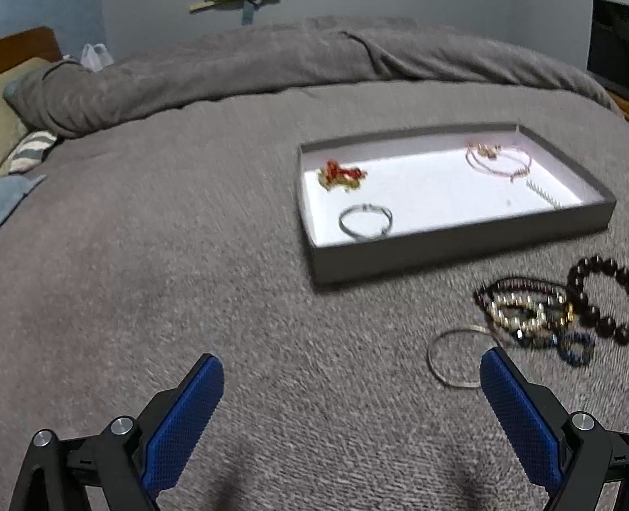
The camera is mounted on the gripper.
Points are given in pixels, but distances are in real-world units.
**Question:** How far apart, point to point, are pixel 279,208 and pixel 243,343? Spell it out.
**Answer:** fifteen centimetres

**Question:** How far apart, point to point, are pixel 101,193 and pixel 311,103? Spell it out.
**Answer:** forty-one centimetres

**Question:** How far apart, point to point, are pixel 269,308 and pixel 324,285? Spell it out.
**Answer:** four centimetres

**Question:** Compute the depth of pixel 399,424 in camera coordinates. Spell it out.
**Answer:** fifteen centimetres

**Question:** Judging by depth only, is pixel 324,285 nearer to the viewer than pixel 279,208? Yes or no?
**Answer:** yes

**Question:** How far away from the viewer does pixel 243,343 sit? Spell it out.
**Answer:** twenty-one centimetres

**Question:** Is the distance from the camera to pixel 311,103 greater than the distance to pixel 101,193? Yes or no?
**Answer:** yes

**Question:** Tell me how far into the scene pixel 269,308 sits, measured from the camera. Spell it out.
**Answer:** twenty-three centimetres

